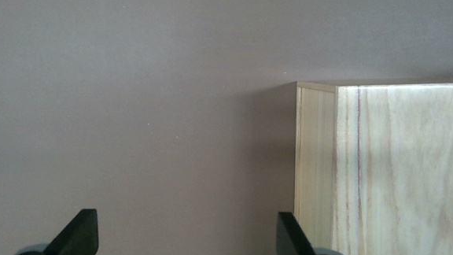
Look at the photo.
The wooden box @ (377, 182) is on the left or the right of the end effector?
right

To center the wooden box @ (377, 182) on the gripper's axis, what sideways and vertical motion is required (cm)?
25.3 cm right and 5.8 cm down

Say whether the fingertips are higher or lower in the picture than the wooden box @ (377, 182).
lower

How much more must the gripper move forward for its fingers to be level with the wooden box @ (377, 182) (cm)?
about 26.2 cm

